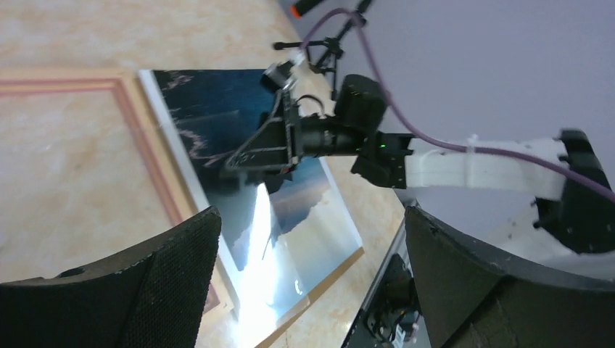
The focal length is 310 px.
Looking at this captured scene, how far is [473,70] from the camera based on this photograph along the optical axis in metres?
0.65

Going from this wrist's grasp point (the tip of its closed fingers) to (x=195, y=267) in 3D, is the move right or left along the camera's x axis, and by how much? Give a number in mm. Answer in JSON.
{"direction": "left", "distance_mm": 43}

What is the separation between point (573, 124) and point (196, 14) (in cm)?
74.2

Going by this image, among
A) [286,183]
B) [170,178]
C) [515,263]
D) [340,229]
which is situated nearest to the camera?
[515,263]

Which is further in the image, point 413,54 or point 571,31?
point 413,54

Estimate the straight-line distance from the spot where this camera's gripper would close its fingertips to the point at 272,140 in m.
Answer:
0.26

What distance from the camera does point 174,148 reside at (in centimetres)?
42.3

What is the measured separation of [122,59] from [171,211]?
0.22 meters

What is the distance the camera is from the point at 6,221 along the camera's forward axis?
0.944 feet

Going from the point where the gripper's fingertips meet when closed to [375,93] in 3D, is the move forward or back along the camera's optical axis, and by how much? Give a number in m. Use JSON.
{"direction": "forward", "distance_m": 0.246}

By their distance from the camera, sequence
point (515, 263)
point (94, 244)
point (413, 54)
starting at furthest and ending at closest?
point (413, 54) > point (94, 244) > point (515, 263)

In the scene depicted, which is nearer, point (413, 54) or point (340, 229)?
point (340, 229)

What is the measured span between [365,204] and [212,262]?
1.929 ft

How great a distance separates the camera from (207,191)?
1.434 ft

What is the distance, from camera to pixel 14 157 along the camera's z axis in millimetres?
306

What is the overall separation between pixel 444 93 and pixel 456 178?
36.8 centimetres

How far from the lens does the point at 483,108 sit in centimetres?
67.9

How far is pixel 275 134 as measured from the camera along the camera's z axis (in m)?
0.40

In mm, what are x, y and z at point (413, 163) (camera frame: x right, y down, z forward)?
(134, -14, 416)

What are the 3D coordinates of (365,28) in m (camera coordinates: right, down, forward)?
(0.120, -0.334, 0.717)

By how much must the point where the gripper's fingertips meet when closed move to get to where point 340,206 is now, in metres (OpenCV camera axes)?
(0.056, 0.047, 0.485)

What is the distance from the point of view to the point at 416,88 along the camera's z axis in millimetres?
726

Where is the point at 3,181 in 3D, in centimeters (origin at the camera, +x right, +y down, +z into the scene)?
(-29.4, 0.7, 29.5)

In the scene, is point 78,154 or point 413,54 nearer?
point 78,154

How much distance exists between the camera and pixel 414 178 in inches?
16.77

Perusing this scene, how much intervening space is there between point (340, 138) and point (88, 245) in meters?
0.32

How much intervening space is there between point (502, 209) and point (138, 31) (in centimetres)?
84.0
